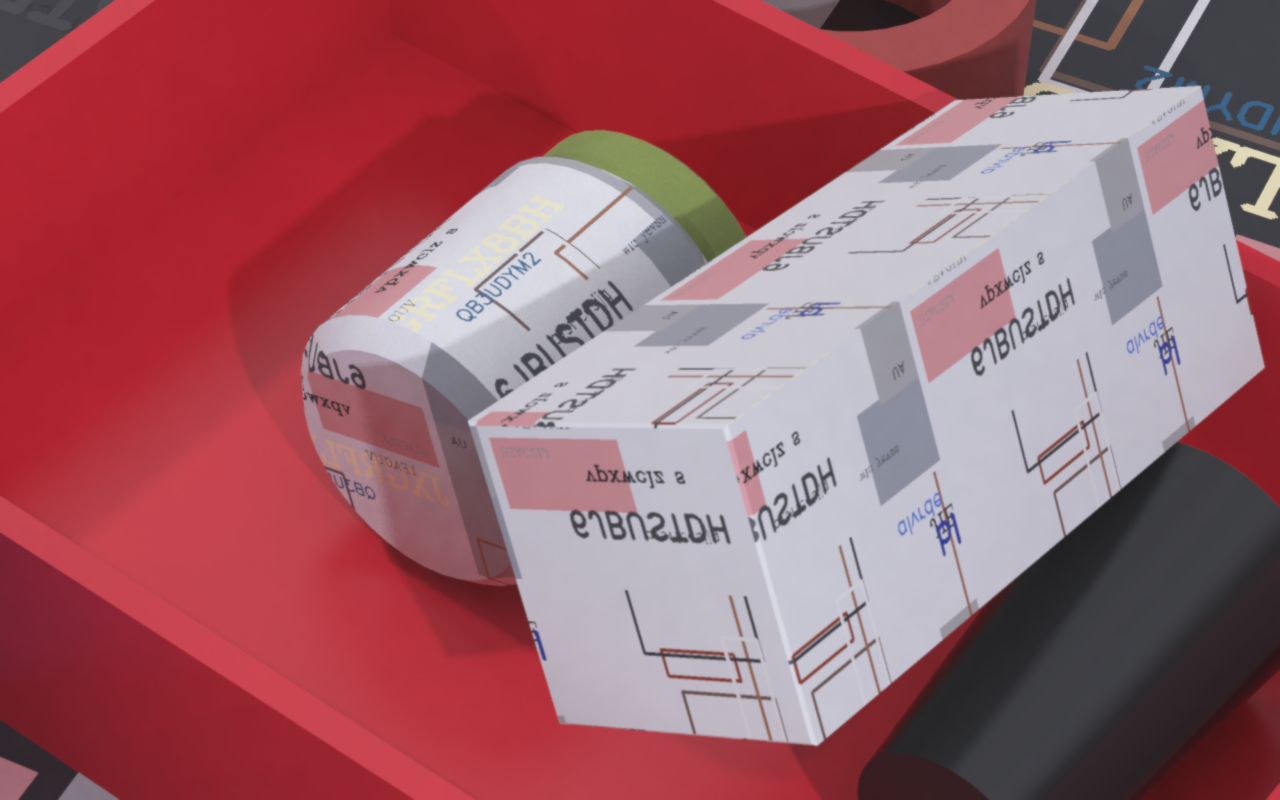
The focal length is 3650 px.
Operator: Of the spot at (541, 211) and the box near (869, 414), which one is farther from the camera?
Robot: The spot at (541, 211) is the farther one.
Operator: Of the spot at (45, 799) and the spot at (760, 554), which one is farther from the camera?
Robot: The spot at (45, 799) is the farther one.
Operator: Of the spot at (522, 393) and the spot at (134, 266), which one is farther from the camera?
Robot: The spot at (134, 266) is the farther one.
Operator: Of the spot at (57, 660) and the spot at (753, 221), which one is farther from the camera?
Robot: The spot at (753, 221) is the farther one.
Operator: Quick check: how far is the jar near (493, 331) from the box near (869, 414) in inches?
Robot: Around 5.0 inches.
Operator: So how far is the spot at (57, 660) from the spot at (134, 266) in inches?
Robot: roughly 6.8 inches
